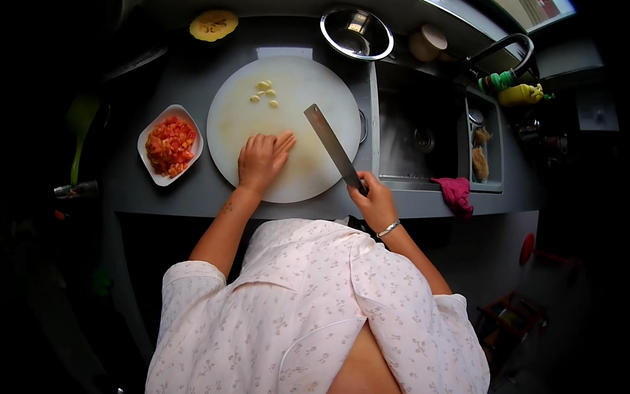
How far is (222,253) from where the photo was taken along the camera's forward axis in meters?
0.343

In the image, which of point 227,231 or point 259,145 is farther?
point 259,145

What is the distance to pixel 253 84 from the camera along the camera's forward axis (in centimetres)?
47.2

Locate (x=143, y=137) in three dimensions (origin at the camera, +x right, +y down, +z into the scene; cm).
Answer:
(-44.9, -15.9, 42.4)

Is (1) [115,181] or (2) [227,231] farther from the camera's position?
(1) [115,181]

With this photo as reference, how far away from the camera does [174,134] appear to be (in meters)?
0.432

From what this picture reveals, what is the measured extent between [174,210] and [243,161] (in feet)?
0.789

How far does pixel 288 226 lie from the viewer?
1.543ft

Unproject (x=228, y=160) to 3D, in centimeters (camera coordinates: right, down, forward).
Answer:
(-20.3, -8.6, 47.9)

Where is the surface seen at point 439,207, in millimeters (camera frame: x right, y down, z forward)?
(390, 34, 597)

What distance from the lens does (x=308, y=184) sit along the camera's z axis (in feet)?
1.643

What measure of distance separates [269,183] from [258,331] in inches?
12.60

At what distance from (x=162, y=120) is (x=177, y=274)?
40.4 centimetres

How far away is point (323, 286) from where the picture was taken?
21.3cm

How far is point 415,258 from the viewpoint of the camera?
0.365 metres

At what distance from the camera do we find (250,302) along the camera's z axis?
0.196 m

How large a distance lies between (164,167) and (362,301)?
51.9 centimetres

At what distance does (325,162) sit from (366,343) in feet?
1.315

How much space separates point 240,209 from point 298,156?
0.185 m

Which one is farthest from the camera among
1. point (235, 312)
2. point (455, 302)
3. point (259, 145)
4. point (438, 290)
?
point (259, 145)

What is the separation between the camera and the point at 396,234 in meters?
0.384

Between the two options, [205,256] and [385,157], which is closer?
[205,256]

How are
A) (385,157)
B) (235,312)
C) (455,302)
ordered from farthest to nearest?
(385,157)
(455,302)
(235,312)
